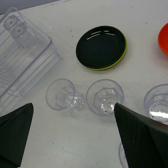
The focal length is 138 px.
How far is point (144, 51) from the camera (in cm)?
38.3
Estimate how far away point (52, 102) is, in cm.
37.6
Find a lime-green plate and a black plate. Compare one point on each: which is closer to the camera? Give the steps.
Lime-green plate: pixel (123, 52), depth ≈ 37.8 cm
Black plate: pixel (100, 46), depth ≈ 42.2 cm
Comparison: 37.8 < 42.2
Answer: lime-green plate
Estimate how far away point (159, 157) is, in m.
0.071
